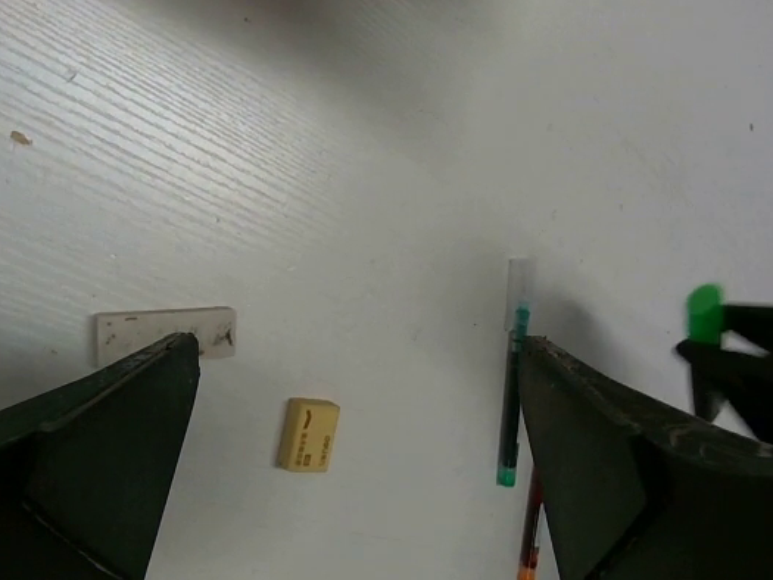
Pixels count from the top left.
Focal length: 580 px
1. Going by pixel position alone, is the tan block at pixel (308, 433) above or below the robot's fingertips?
Below
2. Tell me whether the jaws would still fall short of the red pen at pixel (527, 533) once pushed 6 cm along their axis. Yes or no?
No
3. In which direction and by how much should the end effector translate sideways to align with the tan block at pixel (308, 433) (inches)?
Left 1.0 in
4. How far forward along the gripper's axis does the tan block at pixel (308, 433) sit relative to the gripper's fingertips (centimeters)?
3.4 cm
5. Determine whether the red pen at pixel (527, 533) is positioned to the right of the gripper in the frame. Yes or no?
Yes
